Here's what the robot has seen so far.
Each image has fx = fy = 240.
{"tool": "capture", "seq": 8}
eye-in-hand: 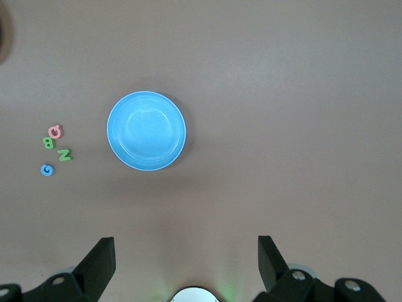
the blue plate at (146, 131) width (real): 8 inches
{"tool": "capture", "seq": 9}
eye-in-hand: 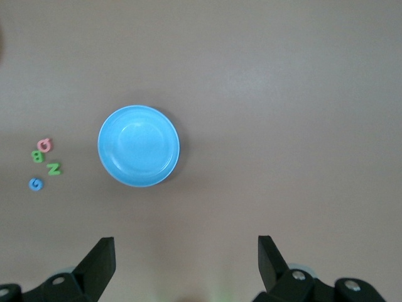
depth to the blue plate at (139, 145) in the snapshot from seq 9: 24 inches
